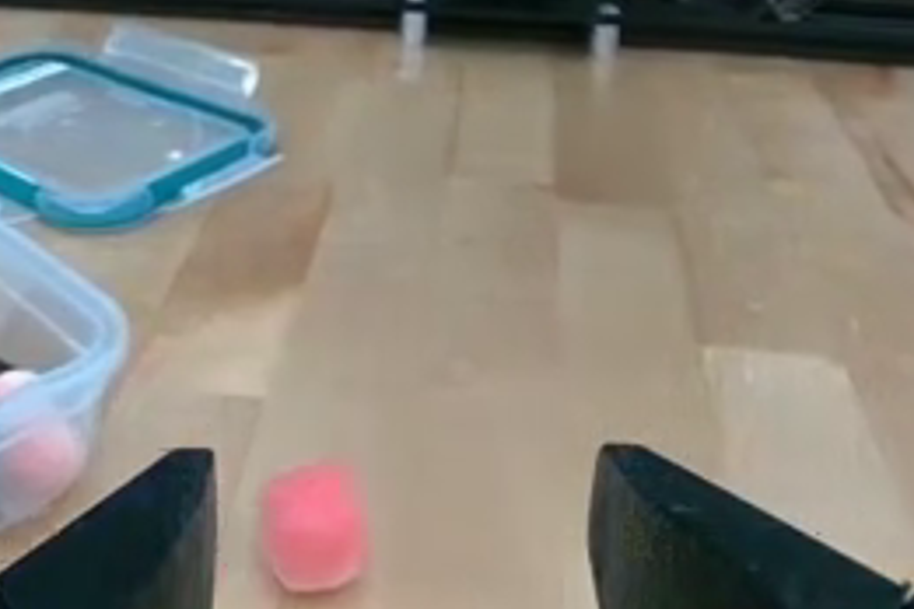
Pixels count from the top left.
the pink ball at pixel 309,502 width across: 24 mm
depth at the pink ball at pixel 309,502: 284 mm
